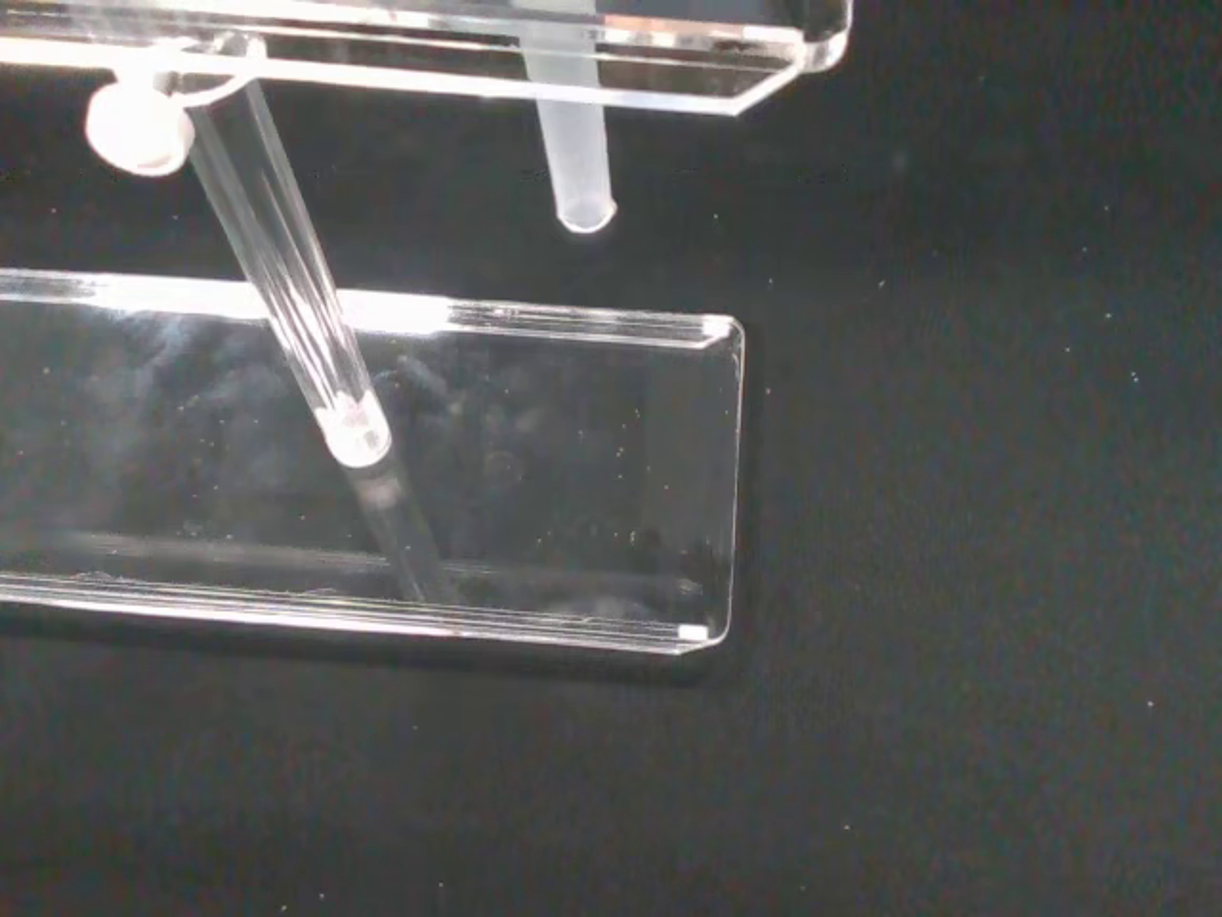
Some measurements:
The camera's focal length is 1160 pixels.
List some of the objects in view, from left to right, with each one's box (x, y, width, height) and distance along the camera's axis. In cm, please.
- clear plastic test tube: [187, 82, 264, 520]; 20.4 cm
- translucent white plastic tube: [516, 0, 101, 233]; 19.0 cm

